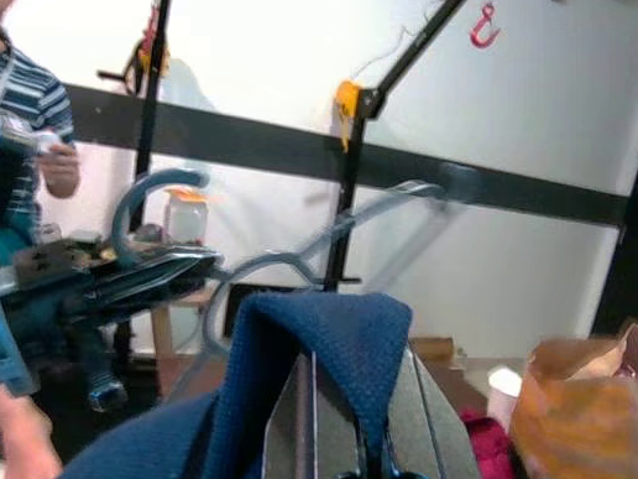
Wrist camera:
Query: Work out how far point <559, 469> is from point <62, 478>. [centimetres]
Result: ~58.0 cm
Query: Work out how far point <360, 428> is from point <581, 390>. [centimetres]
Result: ~57.4 cm
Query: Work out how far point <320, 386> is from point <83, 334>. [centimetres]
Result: ~19.6 cm
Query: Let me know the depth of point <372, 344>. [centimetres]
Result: ~8.3 cm
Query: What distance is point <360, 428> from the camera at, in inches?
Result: ~2.8 in
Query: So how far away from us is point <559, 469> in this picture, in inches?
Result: ~21.4 in
